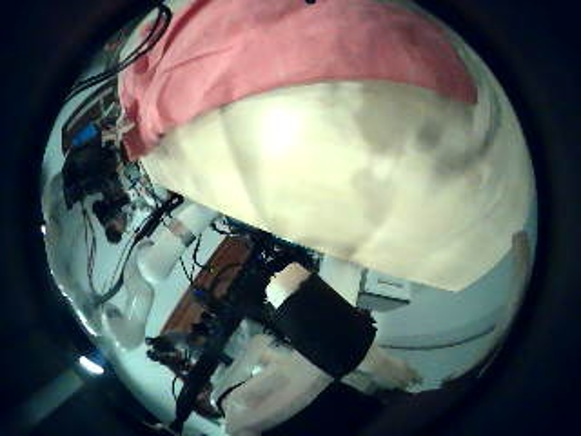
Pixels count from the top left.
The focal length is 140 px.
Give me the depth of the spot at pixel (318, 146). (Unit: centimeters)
about 12.7 centimeters

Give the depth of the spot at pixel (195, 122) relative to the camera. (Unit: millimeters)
about 164 millimeters

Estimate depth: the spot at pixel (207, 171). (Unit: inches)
about 9.5 inches

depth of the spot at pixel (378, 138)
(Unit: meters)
about 0.096 meters

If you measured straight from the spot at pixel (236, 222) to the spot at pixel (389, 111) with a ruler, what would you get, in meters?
about 0.469 meters

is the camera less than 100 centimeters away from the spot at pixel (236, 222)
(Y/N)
Y

